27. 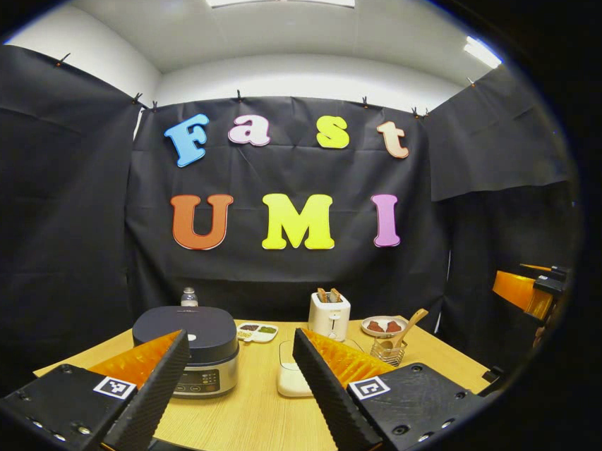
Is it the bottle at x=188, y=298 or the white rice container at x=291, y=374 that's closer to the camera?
The white rice container
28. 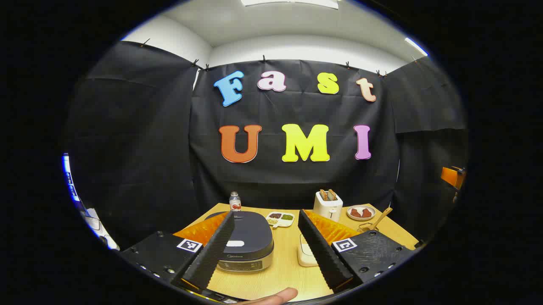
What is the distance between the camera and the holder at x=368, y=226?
47.5 cm
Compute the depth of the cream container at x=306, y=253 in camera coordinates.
34.5 cm
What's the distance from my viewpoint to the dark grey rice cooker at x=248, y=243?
27.2 cm
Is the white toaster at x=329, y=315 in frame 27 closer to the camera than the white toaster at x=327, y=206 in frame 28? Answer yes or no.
No
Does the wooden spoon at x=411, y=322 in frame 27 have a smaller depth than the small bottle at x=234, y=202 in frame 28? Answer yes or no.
Yes
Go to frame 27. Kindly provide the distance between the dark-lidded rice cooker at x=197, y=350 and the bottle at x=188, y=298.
45.8 cm
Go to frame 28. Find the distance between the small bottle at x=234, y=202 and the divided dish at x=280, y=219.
28.8 cm
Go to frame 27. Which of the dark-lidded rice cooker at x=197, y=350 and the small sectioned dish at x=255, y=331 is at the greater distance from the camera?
The small sectioned dish
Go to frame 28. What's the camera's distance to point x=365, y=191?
90.6 cm
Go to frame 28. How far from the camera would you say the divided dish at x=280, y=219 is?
70.8 cm
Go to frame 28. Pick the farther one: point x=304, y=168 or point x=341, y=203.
Point x=304, y=168
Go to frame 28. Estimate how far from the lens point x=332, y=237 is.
7.9 cm
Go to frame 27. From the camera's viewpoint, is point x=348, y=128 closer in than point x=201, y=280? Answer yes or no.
No
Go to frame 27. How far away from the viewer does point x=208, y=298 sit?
95.8 cm
